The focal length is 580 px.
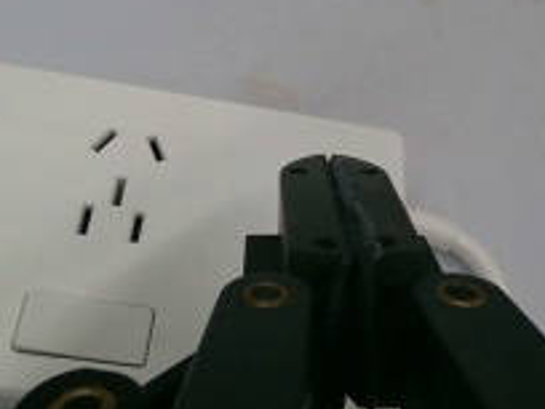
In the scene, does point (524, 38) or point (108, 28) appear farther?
point (524, 38)

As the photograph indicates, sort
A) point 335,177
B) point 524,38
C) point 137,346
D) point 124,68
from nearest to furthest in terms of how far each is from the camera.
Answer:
1. point 335,177
2. point 137,346
3. point 124,68
4. point 524,38

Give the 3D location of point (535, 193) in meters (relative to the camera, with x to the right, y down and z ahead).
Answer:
(0.089, -0.004, 0.193)

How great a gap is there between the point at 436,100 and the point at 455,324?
149mm

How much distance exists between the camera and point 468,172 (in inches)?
7.60

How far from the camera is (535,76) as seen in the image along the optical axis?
8.51 inches

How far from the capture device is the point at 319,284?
0.08 metres

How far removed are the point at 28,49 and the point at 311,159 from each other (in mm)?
121

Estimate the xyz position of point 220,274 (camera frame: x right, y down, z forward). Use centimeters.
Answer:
(-1.2, 1.7, 14.1)

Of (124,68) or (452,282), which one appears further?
(124,68)

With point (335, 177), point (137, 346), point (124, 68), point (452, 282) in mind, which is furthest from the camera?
point (124, 68)

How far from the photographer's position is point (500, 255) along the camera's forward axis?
0.18 m

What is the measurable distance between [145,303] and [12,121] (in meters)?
0.06

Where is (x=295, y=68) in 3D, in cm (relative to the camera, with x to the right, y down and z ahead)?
(0.8, -4.8, 20.2)

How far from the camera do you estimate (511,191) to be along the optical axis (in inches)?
7.57

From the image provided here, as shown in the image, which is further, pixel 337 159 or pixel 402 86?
pixel 402 86

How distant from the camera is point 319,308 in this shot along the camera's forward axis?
0.08 m

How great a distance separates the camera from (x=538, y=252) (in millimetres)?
183

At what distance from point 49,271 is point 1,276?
0.034 ft

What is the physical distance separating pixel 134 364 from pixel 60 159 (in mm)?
56

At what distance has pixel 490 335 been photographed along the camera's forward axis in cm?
6.7

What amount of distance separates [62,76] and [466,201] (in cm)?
12.9

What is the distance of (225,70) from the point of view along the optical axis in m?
0.20
